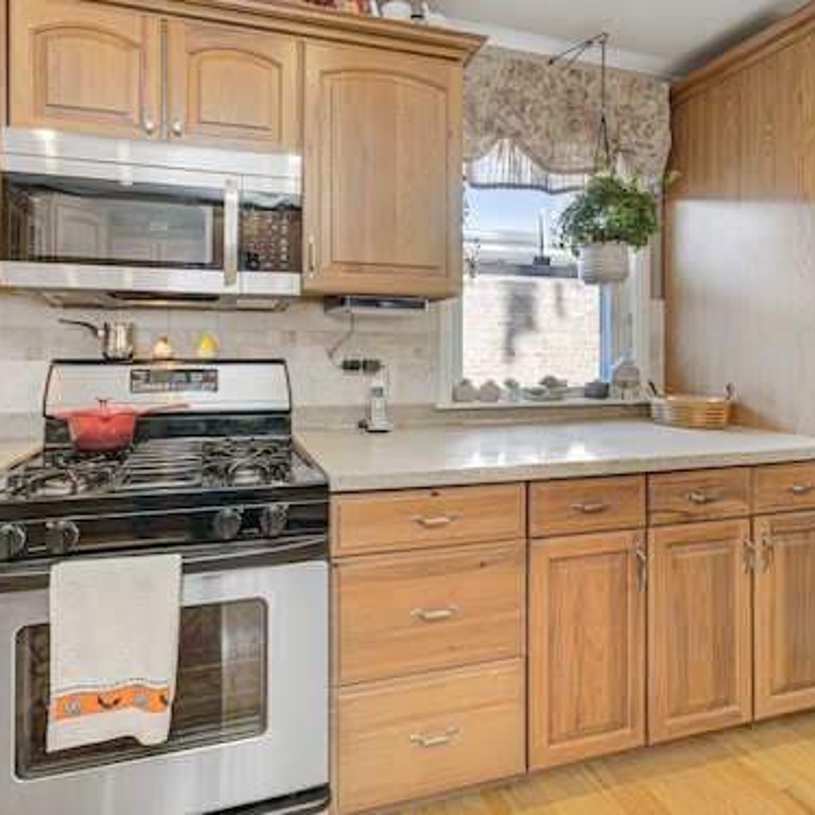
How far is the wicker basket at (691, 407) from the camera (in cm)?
217.0
